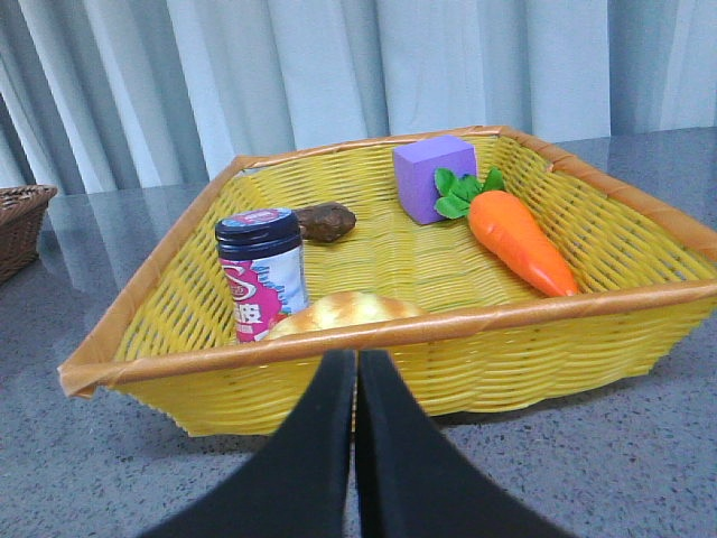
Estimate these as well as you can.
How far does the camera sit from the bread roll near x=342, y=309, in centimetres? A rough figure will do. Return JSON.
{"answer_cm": 28}
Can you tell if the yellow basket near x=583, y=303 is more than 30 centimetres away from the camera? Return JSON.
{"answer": false}
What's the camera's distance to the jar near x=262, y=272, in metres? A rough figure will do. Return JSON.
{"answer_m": 0.29}
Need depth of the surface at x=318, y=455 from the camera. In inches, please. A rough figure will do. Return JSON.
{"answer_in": 3}
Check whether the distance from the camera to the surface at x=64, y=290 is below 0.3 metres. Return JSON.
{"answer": false}
